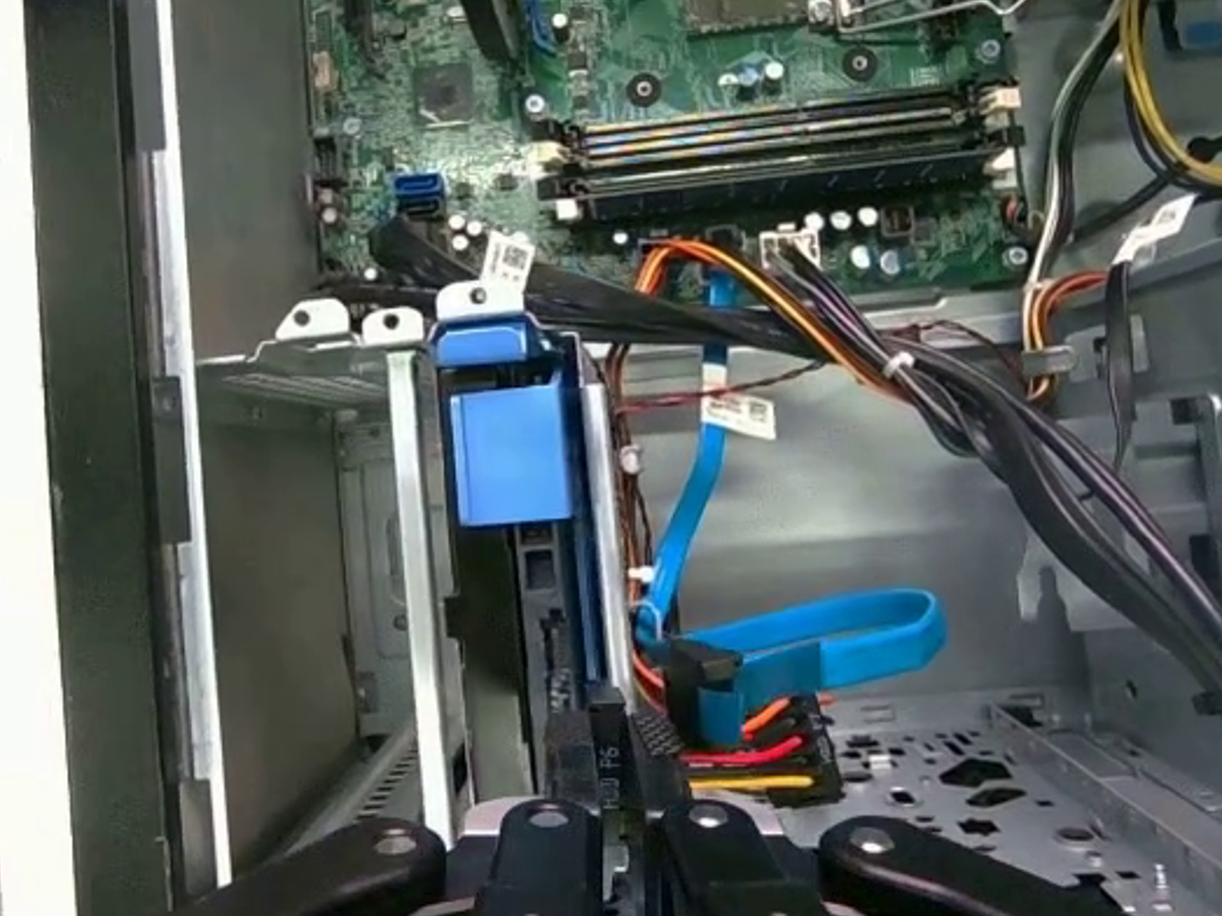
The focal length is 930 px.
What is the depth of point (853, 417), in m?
0.334
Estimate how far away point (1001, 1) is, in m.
0.314
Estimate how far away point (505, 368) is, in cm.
18.9
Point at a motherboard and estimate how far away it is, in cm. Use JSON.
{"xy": [596, 43], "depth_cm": 33.1}
